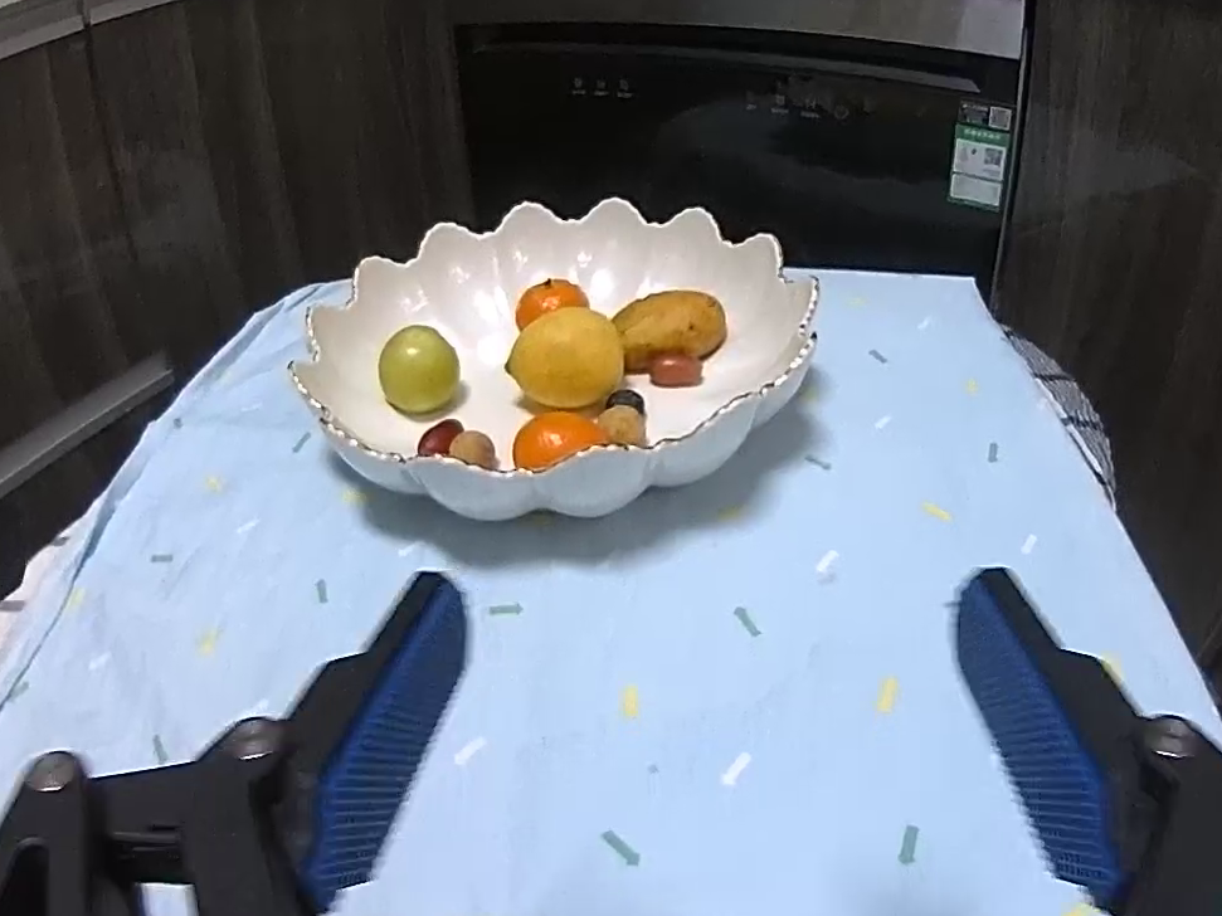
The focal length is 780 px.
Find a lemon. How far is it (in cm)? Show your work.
Pixel: (561, 363)
Edges: (509, 356), (623, 360)
Apparent size = sqrt((623 - 509)^2 + (360 - 356)^2) = 114 px
Actual size: about 6.2 cm
Depth = focal length * actual size / apparent size = 780 * 6.2 / 114 = 42.4 cm
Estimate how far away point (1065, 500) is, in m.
0.353
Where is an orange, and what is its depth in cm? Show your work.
Pixel: (548, 437)
Edges: (512, 453), (593, 421)
Apparent size = sqrt((593 - 512)^2 + (453 - 421)^2) = 87 px
Actual size: about 4.1 cm
Depth = focal length * actual size / apparent size = 780 * 4.1 / 87 = 36.8 cm
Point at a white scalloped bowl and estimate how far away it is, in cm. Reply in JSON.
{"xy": [463, 283], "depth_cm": 49.3}
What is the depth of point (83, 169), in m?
0.476
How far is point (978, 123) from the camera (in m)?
0.558
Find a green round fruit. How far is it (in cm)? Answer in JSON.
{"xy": [415, 369], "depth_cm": 40.1}
